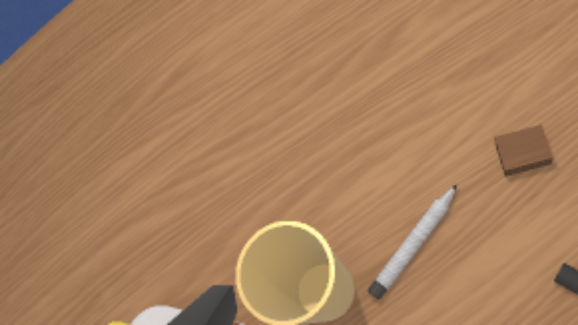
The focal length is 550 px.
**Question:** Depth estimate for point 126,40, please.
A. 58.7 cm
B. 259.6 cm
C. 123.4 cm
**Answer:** A

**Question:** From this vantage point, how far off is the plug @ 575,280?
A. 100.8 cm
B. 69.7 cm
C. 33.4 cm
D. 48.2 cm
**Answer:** C

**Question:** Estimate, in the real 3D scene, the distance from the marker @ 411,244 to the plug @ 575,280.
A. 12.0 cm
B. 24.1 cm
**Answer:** A

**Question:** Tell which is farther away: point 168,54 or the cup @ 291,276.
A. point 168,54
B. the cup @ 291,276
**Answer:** A

